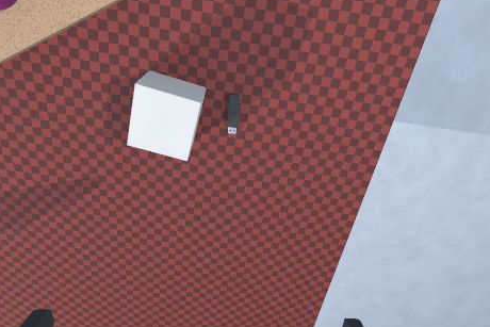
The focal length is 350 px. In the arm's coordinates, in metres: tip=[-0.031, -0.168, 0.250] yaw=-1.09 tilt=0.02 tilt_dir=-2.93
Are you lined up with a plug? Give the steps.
Plug: at (233, 113)
Going straight down, the gripper lands at: (224, 115)
Offset right in the picture ≈ 0.009 m
Offset up in the picture ≈ 0.004 m
Picture right, in the arm's axes = (cos(yaw), sin(yaw)) = (cos(-1.09), sin(-1.09)) = (0.462, -0.887)
Picture up, in the arm's axes = (-sin(yaw), cos(yaw)) = (0.887, 0.462)
Move = offset right × picture right + offset up × picture up = 0.009 × (0.462, -0.887) + 0.004 × (0.887, 0.462) = (0.008, -0.006) m
New position = tip + move = (-0.031, -0.168) + (0.008, -0.006) = (-0.023, -0.174) m
Distance to move = √(0.008² + (-0.006)²) = 0.010 m
Lined up (within 0.02 m)? 0.010 < 0.02, so yes
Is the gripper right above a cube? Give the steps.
Cube: at (165, 115)
Going straight down, the gripper lands at: (224, 115)
Offset right in the picture ≈ -0.047 m
Offset up in the picture ≈ 0.013 m
Picture right, in the arm's axes = (cos(yaw), sin(yaw)) = (cos(-1.09), sin(-1.09)) = (0.462, -0.887)
Picture up, in the arm's axes = (-sin(yaw), cos(yaw)) = (0.887, 0.462)
Move = offset right × picture right + offset up × picture up = -0.047 × (0.462, -0.887) + 0.013 × (0.887, 0.462) = (-0.010, 0.048) m
New position = tip + move = (-0.031, -0.168) + (-0.010, 0.048) = (-0.041, -0.120) m
Distance to move = √((-0.010)² + 0.048²) = 0.049 m
Lined up (within 0.02 m)? 0.049 ≥ 0.02, so no
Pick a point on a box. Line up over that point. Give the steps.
Box: at (34, 12)
Going straight down, the gripper lands at: (224, 115)
Offset right in the picture ≈ -0.153 m
Offset up in the picture ≈ 0.081 m
Picture right, in the arm's axes = (cos(yaw), sin(yaw)) = (cos(-1.09), sin(-1.09)) = (0.462, -0.887)
Picture up, in the arm's axes = (-sin(yaw), cos(yaw)) = (0.887, 0.462)
Move = offset right × picture right + offset up × picture up = -0.153 × (0.462, -0.887) + 0.081 × (0.887, 0.462) = (0.001, 0.173) m
New position = tip + move = (-0.031, -0.168) + (0.001, 0.173) = (-0.030, 0.005) m
Distance to move = √(0.001² + 0.173²) = 0.173 m
Lined up before moving (within 0.02 m)? 0.173 ≥ 0.02, so no
